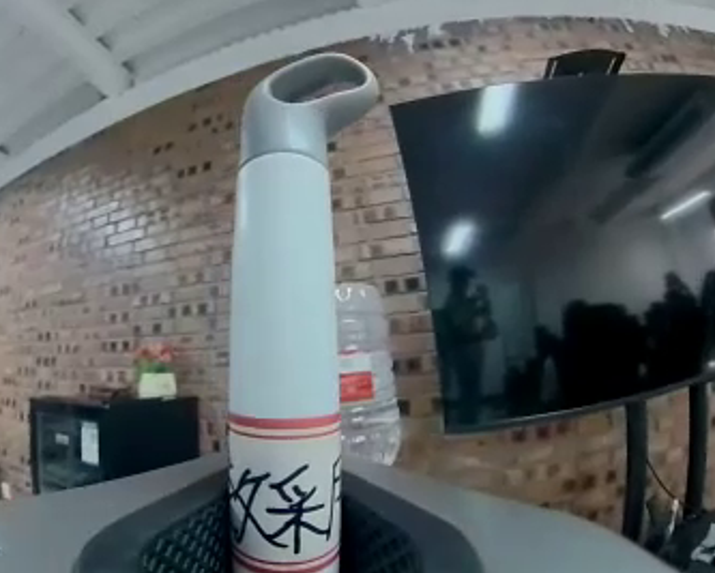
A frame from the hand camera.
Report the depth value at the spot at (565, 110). ~68.2 cm
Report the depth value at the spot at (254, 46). ~138.8 cm
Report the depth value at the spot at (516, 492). ~89.6 cm
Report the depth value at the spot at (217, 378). ~105.4 cm
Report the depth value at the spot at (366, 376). ~66.1 cm
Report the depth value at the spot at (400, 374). ~100.5 cm
